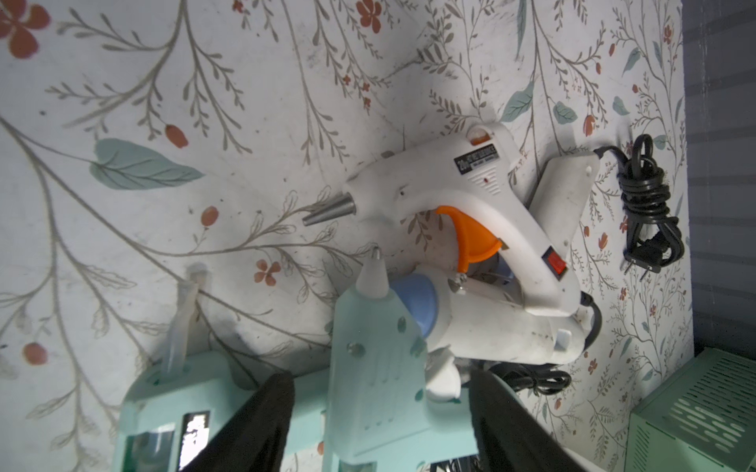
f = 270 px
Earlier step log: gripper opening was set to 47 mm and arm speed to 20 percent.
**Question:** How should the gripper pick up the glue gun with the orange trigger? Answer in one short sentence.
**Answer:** Grip it by its white handle, keeping clear of the metal nozzle and the trigger.

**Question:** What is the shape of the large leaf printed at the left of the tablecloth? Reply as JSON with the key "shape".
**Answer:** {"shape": "pointed oval"}

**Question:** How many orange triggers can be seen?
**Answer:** Just one

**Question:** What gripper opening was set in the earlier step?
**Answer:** 47 mm

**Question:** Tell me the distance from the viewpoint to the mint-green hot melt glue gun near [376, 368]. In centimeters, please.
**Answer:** 9.4cm

